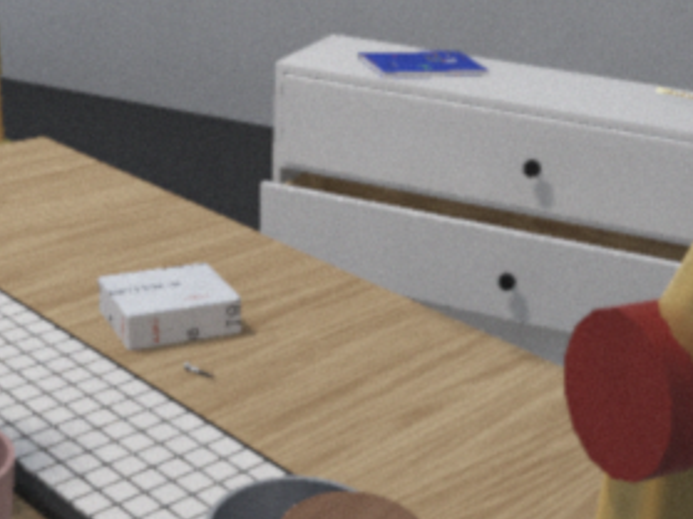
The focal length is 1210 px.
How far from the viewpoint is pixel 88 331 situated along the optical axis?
2.990 ft

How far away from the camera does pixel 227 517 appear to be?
0.58m

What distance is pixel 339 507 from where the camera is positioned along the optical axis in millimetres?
470

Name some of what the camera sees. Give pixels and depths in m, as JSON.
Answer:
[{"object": "keyboard", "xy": [60, 418], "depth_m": 0.761}]

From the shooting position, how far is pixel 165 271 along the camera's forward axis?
949 mm
